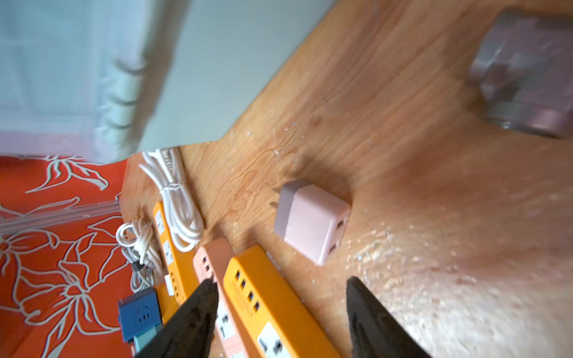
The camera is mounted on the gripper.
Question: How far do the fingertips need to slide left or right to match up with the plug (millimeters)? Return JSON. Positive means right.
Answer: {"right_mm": 19}

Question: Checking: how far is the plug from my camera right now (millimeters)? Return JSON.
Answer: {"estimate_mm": 132}

